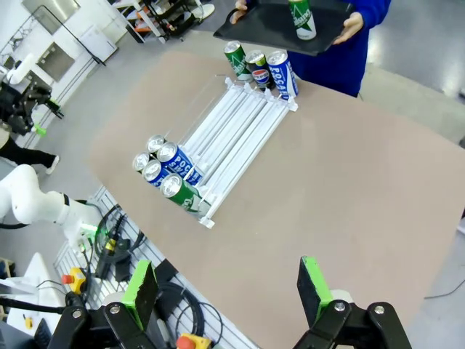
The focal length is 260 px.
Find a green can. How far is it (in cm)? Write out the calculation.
Location: (175, 188)
Edges: (179, 205), (192, 186)
Size in pixels = √((192 − 179)² + (205 − 186)²) = 23 px
Actual size ≈ 4.8 cm
Distance = focal length × actual size ÷ size in pixels = 260 × 4.8 ÷ 23 = 54.3 cm
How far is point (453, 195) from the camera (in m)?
0.41
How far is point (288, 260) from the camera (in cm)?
50.8
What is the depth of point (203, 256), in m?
0.58
